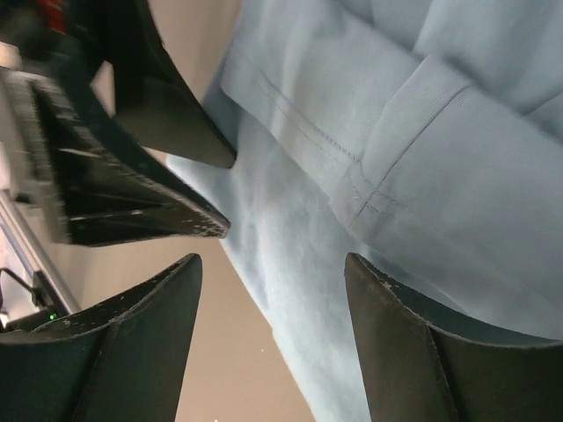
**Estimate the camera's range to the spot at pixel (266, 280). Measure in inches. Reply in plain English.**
Relative to the camera, the spot at pixel (266, 280) sits at a depth of 8.2 in.

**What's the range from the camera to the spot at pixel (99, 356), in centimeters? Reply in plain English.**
The spot at pixel (99, 356) has a depth from the camera of 6.4 cm.

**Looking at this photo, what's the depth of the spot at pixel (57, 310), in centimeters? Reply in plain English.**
Looking through the camera, the spot at pixel (57, 310) is about 52.4 cm away.

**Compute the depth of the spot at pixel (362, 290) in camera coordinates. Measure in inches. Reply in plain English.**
From the lens, the spot at pixel (362, 290) is about 4.7 in away.

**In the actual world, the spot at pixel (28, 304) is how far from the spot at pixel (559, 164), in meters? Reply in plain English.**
The spot at pixel (559, 164) lies at a distance from the spot at pixel (28, 304) of about 0.758 m.

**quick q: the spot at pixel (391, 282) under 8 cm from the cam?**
No

